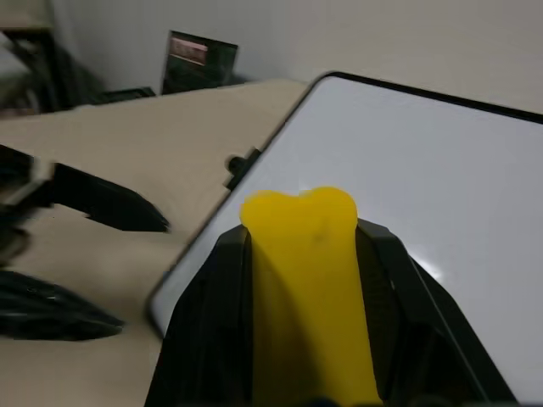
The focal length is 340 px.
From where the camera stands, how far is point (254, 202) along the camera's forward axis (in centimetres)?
9.9

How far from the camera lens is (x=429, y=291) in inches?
2.61

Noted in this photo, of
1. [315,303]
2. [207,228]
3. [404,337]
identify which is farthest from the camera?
[207,228]

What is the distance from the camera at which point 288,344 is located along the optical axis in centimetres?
8.3

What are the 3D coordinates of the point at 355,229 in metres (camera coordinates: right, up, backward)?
(0.025, -0.007, -0.093)

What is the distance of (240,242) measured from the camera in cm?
8.5

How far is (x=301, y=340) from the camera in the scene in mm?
83

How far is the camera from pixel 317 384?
0.08 meters

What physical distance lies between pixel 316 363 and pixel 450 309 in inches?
1.36

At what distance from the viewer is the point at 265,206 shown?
0.321ft

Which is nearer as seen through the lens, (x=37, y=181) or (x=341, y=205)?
(x=341, y=205)

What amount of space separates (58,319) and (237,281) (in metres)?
0.10

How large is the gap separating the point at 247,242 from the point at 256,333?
0.076ft

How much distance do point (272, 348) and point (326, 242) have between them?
31 mm

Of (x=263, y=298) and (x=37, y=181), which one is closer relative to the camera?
(x=263, y=298)

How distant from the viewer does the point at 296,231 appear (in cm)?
9.3

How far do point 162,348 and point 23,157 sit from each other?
159 millimetres

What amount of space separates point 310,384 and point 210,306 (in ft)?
0.12

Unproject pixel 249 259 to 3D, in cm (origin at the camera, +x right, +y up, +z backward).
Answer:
(-0.4, -1.5, -8.6)

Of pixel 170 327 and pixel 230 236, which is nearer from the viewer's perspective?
pixel 170 327

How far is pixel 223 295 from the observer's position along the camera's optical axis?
6.6cm

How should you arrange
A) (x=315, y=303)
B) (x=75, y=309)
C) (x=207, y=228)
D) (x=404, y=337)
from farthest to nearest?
(x=207, y=228)
(x=75, y=309)
(x=315, y=303)
(x=404, y=337)

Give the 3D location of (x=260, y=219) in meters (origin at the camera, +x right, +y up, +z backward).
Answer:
(-0.002, -0.005, -0.096)
